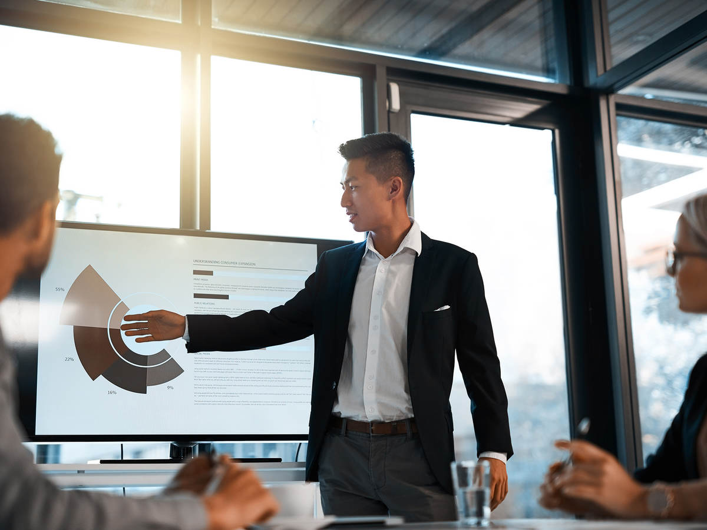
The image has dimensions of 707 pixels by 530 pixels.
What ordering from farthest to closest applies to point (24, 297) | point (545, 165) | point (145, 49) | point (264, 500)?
point (545, 165)
point (145, 49)
point (24, 297)
point (264, 500)

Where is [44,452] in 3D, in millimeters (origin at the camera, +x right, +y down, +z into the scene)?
(-1082, 657, 2711)

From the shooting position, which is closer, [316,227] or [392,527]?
[392,527]

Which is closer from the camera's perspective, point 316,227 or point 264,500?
point 264,500

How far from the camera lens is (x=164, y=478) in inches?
95.5

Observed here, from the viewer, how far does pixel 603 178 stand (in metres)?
3.85

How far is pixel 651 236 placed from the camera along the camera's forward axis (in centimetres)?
375

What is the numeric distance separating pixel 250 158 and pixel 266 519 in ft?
8.12

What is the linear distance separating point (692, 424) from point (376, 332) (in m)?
1.12

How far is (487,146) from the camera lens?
3.86 metres

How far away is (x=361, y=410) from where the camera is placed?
2330 mm

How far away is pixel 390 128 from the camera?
11.8 feet

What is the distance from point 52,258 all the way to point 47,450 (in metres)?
0.68

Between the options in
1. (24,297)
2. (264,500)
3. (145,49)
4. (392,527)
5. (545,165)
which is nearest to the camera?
(264,500)

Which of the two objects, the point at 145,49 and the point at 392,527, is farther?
the point at 145,49

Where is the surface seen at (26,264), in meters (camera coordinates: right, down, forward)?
(-0.48, 0.00, 1.13)

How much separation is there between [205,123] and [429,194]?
42.6 inches

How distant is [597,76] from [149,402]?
2.70 m

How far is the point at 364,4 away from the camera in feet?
12.1

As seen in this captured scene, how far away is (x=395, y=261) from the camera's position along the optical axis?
2574mm

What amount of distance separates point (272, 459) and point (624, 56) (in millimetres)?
2615

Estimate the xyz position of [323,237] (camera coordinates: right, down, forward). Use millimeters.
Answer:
(-131, -123, 3414)

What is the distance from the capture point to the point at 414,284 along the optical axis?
2.46m
